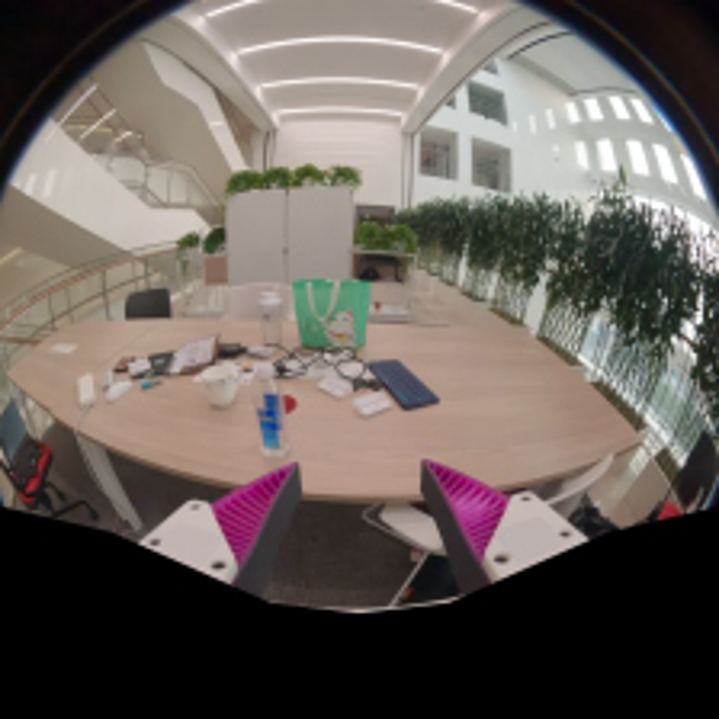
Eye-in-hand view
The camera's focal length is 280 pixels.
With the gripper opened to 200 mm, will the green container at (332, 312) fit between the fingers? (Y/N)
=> N
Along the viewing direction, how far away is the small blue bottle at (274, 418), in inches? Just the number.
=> 20.6
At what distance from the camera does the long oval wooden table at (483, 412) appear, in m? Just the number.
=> 0.749
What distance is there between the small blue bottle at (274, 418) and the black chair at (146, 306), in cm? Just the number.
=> 199.1
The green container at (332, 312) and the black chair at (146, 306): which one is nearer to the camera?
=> green container
